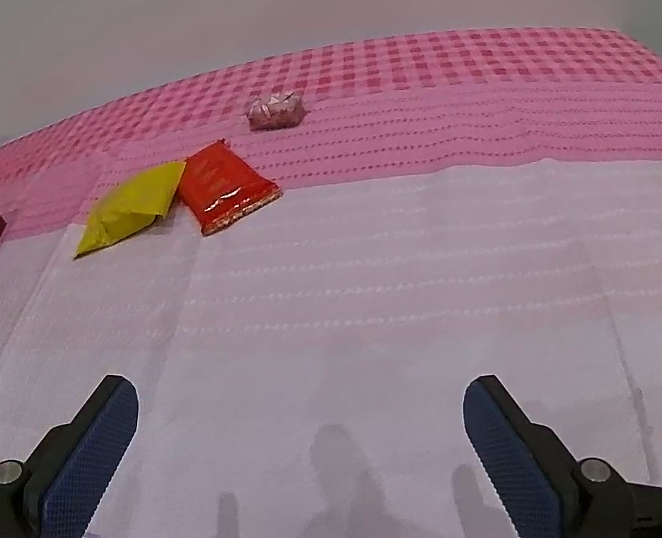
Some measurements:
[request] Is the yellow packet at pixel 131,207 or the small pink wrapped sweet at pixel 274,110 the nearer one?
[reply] The yellow packet
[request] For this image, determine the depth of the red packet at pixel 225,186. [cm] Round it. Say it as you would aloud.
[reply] Thirty centimetres
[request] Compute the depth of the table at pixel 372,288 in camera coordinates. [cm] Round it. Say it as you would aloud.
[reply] Twenty-three centimetres
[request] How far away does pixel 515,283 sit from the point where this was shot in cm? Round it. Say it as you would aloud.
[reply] Twenty-one centimetres
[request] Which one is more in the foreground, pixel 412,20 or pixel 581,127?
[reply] Pixel 581,127
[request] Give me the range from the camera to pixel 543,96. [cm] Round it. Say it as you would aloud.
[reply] Thirty-three centimetres
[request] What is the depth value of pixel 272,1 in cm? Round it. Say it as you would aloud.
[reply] Forty-six centimetres
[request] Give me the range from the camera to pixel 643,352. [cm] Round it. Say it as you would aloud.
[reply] Seventeen centimetres
